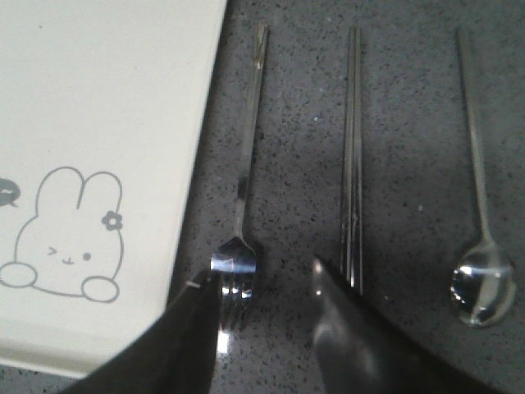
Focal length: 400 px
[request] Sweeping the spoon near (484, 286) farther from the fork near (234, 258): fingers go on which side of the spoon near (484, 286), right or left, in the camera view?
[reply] Left
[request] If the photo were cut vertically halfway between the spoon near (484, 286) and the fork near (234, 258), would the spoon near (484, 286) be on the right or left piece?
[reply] Right
